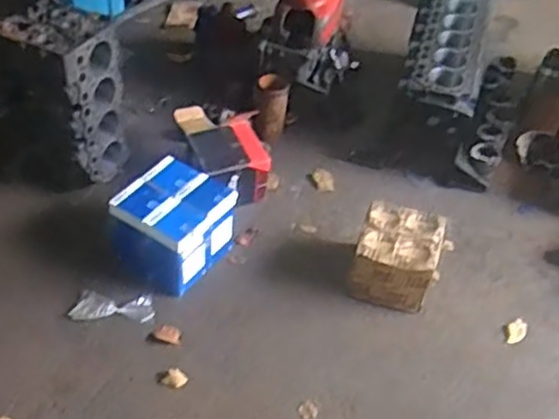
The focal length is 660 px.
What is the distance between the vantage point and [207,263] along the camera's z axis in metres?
1.809

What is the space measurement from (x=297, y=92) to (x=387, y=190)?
431 millimetres

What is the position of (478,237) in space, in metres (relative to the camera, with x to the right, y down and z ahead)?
(0.582, 0.094, 2.055)

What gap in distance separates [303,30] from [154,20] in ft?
2.617

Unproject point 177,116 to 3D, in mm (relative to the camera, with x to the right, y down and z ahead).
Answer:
(-319, -280, 2081)

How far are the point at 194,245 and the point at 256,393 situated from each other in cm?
41.4

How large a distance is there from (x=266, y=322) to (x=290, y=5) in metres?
1.000

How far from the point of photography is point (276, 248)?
6.387 ft

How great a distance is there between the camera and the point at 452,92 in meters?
2.007

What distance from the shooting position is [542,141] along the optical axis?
2308 mm

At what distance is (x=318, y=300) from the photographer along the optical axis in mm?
1842

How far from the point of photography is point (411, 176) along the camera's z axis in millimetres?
2174

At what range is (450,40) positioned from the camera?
2.200 metres

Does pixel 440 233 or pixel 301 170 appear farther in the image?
pixel 301 170

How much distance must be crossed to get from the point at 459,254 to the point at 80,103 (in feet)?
3.782

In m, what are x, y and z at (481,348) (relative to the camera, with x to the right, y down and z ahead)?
(0.523, 0.369, 1.769)

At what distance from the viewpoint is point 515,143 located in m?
2.309

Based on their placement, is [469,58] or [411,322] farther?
[469,58]

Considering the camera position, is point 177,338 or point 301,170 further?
point 301,170

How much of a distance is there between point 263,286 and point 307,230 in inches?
10.17

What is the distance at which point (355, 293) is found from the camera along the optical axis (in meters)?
1.813
